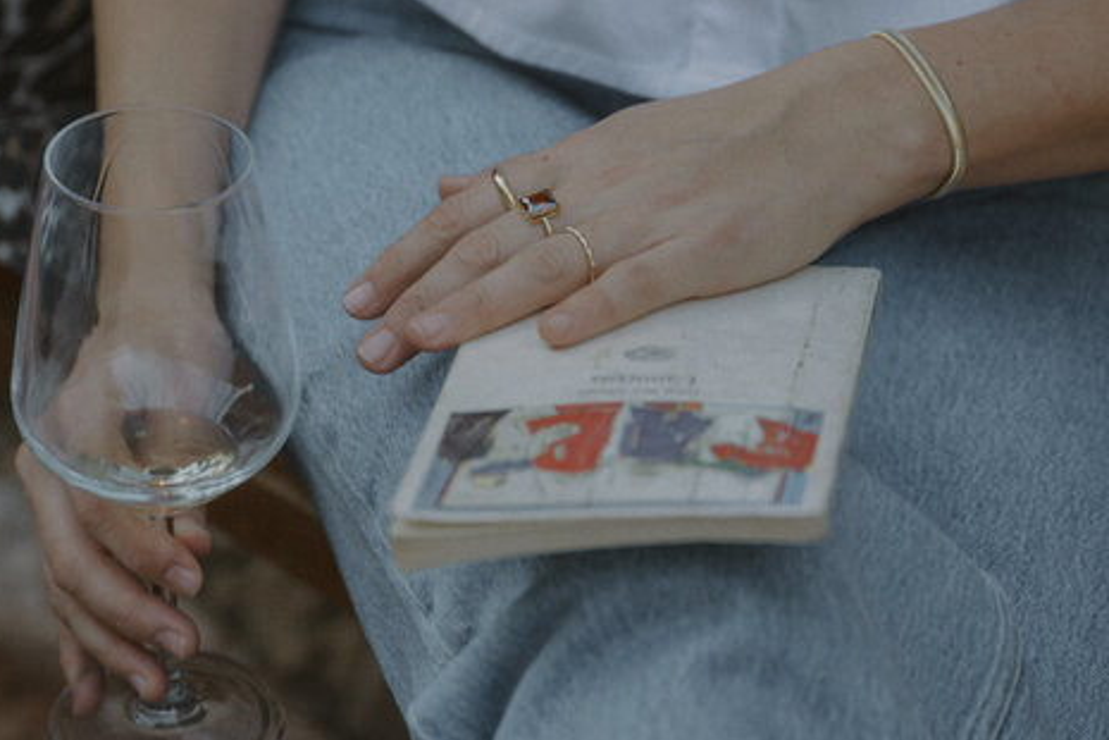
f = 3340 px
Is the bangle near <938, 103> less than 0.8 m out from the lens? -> no
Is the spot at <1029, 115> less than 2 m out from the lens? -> yes
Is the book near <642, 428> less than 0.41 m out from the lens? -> no
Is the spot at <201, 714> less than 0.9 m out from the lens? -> no
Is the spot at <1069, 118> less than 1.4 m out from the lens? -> yes
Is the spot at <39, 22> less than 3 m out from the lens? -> yes
